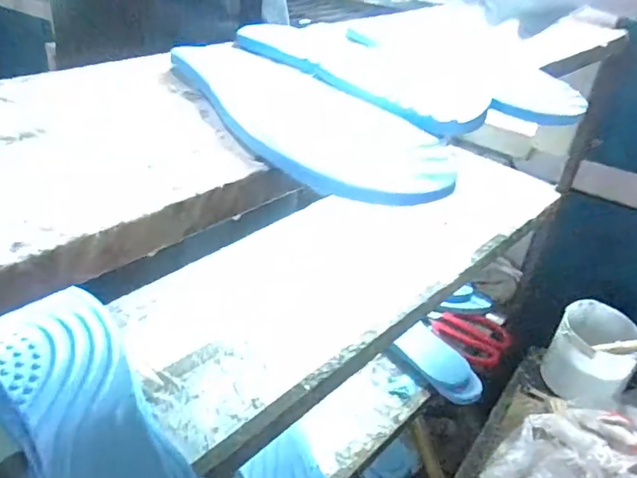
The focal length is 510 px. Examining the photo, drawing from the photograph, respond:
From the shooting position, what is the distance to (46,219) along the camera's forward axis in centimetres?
19.0

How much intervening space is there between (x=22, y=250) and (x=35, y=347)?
22.0 cm

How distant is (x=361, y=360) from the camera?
0.420 metres

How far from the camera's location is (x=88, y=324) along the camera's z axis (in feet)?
1.243

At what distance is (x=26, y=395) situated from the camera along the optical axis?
0.326m

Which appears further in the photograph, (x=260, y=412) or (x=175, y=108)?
(x=260, y=412)

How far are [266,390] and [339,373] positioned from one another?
6.0 centimetres

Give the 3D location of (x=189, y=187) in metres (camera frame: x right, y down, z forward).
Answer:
(-0.057, -0.023, 0.220)

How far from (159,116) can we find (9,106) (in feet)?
0.271

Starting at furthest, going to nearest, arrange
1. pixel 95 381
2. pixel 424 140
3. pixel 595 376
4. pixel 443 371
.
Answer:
pixel 443 371 > pixel 595 376 > pixel 95 381 > pixel 424 140

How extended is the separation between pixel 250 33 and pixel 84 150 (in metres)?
0.243

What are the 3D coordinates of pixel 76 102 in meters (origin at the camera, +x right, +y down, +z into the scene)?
(-0.138, -0.078, 0.284)

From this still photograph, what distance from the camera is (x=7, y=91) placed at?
292 mm

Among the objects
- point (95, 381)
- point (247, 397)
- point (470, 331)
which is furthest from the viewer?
point (470, 331)

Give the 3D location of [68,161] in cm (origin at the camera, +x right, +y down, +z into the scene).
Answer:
(-11.5, -3.6, 22.8)

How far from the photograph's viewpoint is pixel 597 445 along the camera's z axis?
0.519 m

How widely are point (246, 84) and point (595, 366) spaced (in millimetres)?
487

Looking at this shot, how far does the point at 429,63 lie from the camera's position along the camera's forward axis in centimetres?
42.2

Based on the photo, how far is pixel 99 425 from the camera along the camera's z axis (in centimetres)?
31.3

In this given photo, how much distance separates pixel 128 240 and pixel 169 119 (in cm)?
10.4

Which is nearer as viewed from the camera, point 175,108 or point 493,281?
point 175,108

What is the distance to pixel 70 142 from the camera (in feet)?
0.800
